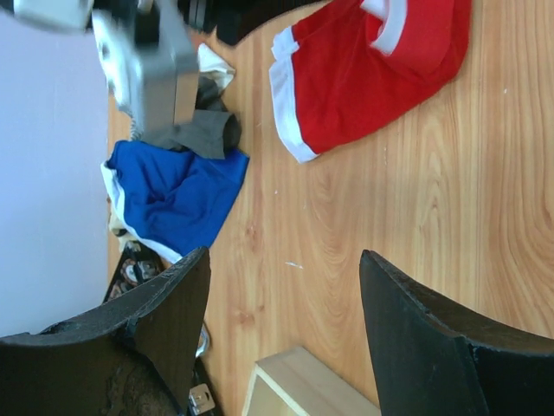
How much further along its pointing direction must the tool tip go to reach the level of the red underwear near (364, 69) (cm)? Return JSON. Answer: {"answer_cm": 16.5}
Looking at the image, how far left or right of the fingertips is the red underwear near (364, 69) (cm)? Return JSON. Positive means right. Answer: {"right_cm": 5.5}
